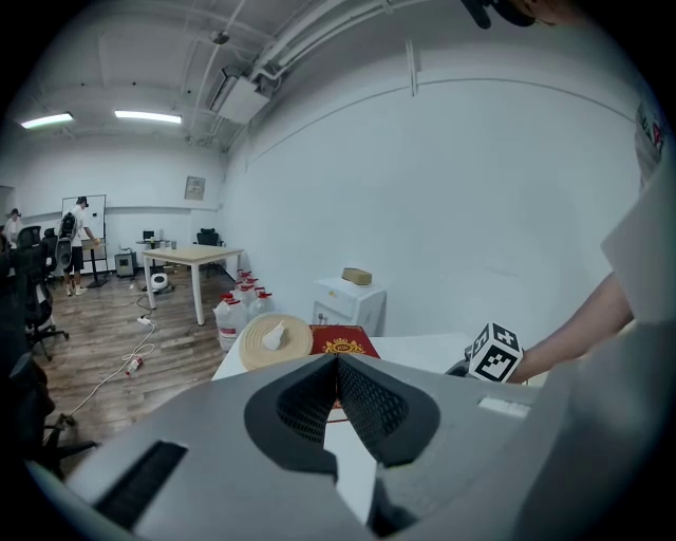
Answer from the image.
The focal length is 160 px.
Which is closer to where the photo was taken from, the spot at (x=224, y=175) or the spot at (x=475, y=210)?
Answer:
The spot at (x=475, y=210)
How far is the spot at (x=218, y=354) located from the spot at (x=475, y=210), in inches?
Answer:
80.8 inches
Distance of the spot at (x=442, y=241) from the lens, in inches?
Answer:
27.3 inches
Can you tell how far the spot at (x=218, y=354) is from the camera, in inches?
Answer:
44.4 inches
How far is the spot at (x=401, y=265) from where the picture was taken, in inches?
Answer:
32.8 inches
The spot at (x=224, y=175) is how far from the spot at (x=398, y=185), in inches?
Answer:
179.4 inches
